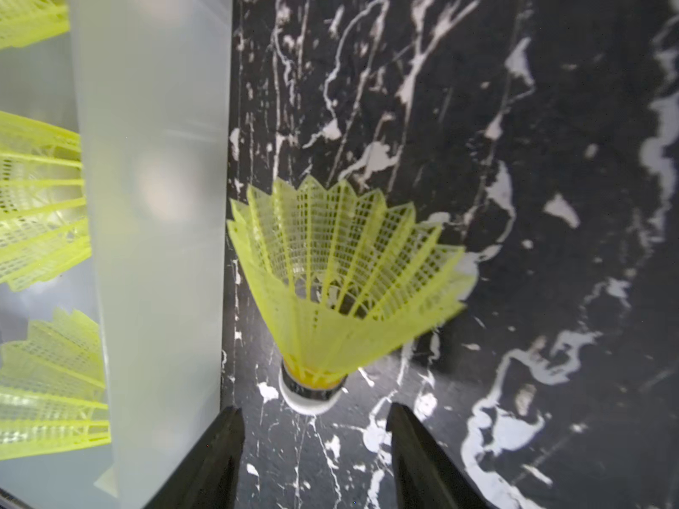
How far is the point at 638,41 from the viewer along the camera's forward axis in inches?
3.25

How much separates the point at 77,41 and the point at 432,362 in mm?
137

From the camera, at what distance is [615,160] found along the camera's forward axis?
0.09 metres

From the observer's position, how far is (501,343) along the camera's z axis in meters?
0.11

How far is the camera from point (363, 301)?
0.376 feet

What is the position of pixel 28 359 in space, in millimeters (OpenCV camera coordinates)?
(-123, 39, 102)

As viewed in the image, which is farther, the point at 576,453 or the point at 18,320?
the point at 18,320

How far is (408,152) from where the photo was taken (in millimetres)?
100

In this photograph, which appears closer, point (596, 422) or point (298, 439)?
point (596, 422)

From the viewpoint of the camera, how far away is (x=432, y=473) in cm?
7.2

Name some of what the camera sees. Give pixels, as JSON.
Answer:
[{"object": "frosted storage box", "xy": [155, 221]}]

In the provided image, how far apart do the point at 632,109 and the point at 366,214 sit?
7.7cm

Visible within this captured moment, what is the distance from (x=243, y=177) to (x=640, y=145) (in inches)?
4.97

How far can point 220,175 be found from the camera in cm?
11.4

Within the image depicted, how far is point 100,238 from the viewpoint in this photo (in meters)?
0.07

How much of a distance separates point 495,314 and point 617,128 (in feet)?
0.20

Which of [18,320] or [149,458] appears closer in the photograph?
[149,458]

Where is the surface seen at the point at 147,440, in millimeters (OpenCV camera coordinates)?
(-73, 66, 101)
